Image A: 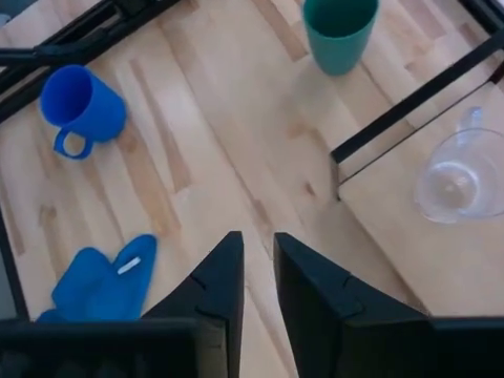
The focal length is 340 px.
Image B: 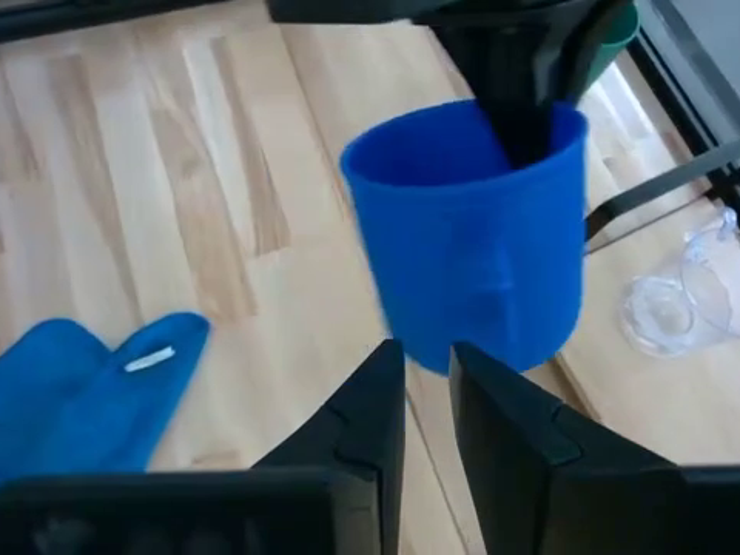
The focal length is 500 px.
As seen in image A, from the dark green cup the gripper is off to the left.
